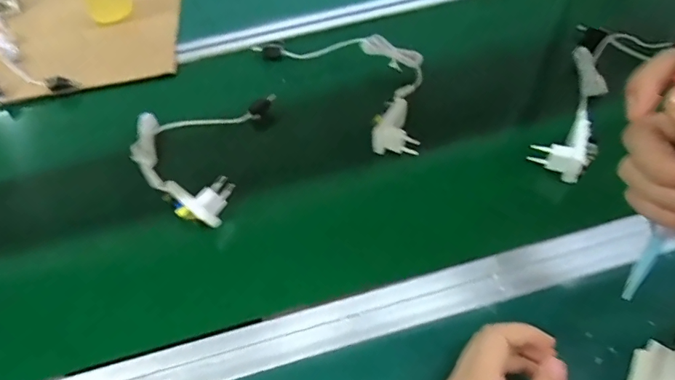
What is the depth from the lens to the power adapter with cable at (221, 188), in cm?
50.2
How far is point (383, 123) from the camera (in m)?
0.525
